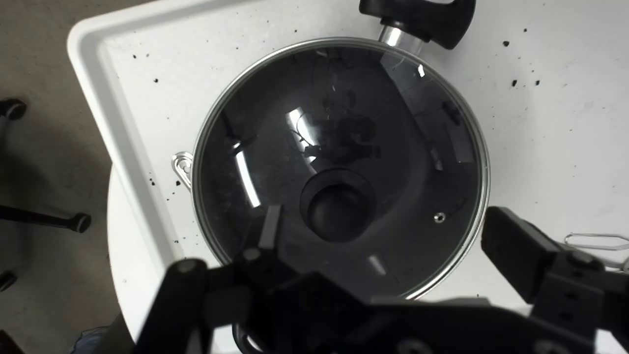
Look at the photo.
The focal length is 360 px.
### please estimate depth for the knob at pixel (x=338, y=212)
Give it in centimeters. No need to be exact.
about 25 cm

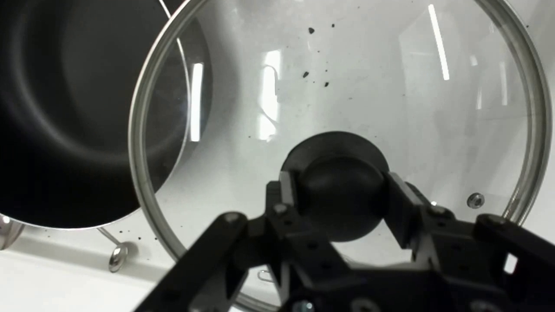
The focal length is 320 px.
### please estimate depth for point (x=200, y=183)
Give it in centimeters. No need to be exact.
about 37 cm

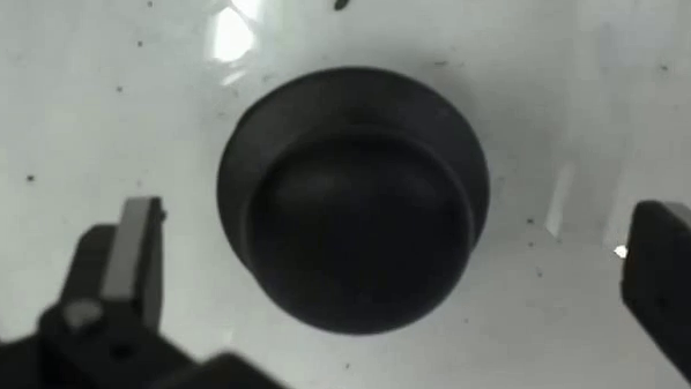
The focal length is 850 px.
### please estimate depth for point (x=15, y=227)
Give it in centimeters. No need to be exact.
about 23 cm

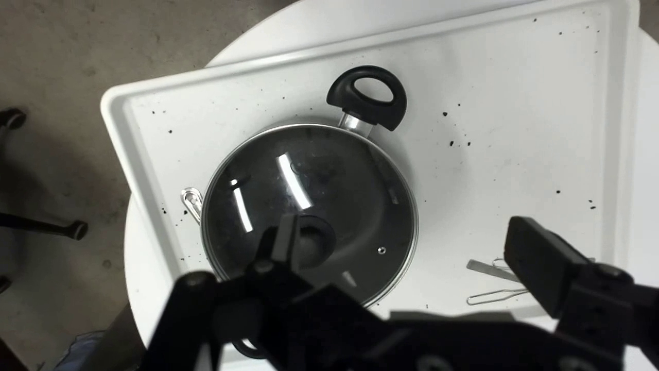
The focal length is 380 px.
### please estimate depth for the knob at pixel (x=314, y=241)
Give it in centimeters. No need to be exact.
about 38 cm

